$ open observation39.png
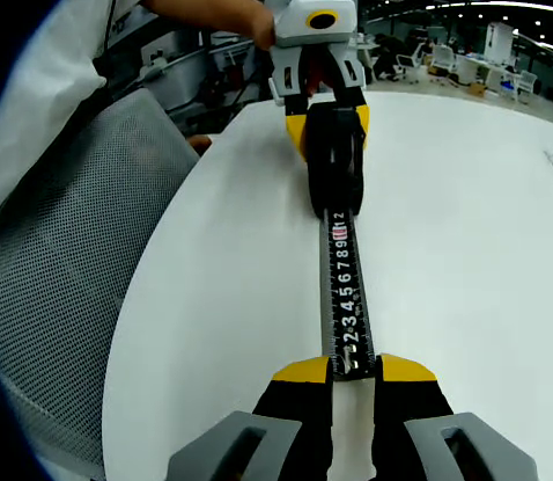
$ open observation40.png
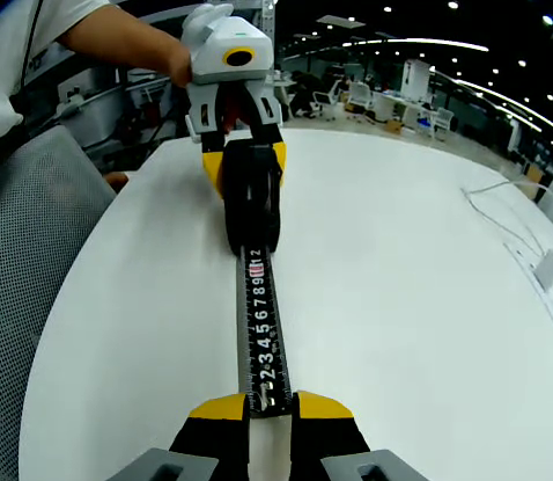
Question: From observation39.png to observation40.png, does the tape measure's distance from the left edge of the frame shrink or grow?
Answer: shrink

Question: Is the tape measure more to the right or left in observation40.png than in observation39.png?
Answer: left

